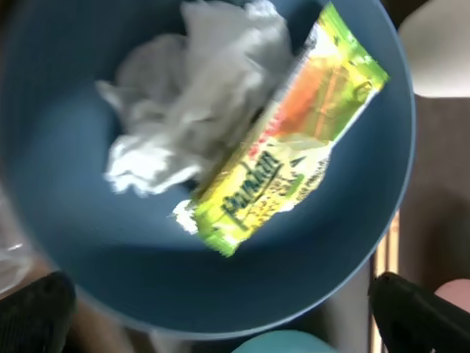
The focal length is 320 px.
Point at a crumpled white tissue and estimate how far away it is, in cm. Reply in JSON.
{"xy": [190, 108], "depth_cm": 15.7}
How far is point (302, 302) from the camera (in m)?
0.17
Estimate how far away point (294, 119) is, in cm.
17.0
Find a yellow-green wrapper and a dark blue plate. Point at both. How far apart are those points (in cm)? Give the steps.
Yellow-green wrapper: at (287, 168), depth ≈ 17.3 cm
Dark blue plate: at (102, 265), depth ≈ 16.2 cm
Gap in the image plane ≈ 10.9 cm
Depth gap = 17.3 - 16.2 = 1.1 cm
Distance = √(gap in the image plane² + depth gap²) = √(10.9² + 1.1²) = 11.0 cm
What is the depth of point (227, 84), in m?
0.15
